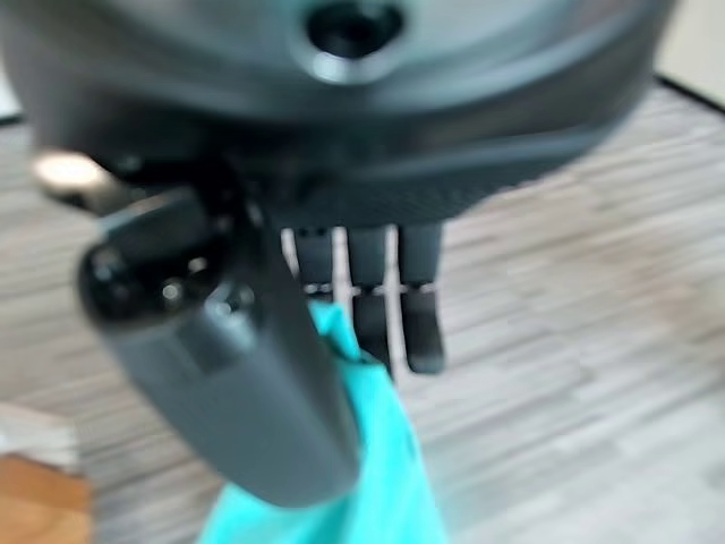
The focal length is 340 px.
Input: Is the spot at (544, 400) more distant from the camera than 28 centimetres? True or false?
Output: true
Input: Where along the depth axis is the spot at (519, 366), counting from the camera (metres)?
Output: Depth: 0.726 metres.
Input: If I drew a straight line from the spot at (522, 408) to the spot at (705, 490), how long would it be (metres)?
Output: 0.325 metres or so.
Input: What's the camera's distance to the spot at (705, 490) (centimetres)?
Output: Roughly 58.7 centimetres.
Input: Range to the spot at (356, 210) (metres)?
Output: The spot at (356, 210) sits about 0.069 metres away.
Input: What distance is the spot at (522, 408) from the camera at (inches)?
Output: Estimated at 26.3 inches.
